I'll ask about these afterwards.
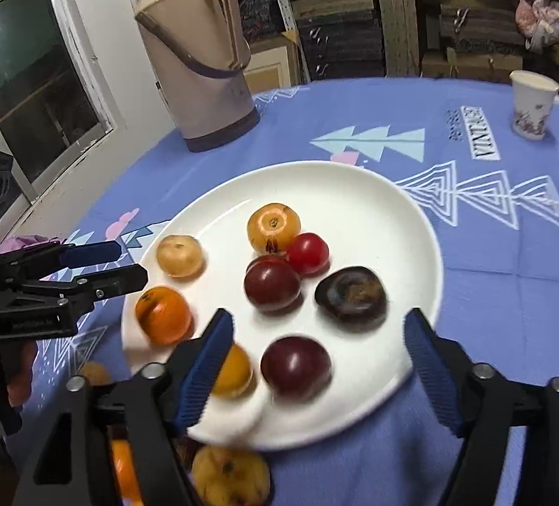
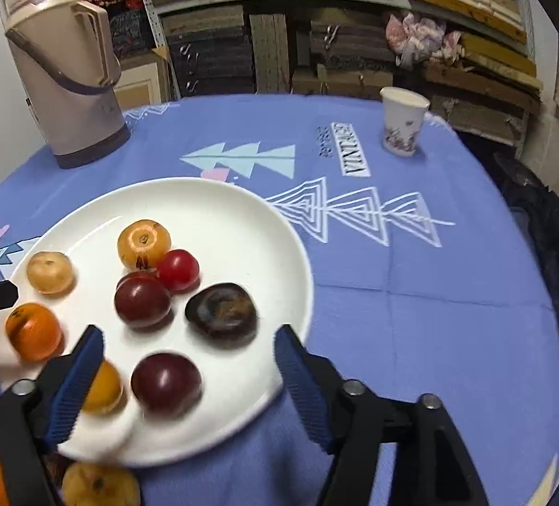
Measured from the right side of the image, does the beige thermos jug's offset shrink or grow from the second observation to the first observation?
shrink
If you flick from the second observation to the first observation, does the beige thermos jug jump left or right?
right
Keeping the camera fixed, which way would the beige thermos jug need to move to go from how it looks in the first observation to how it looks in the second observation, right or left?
left
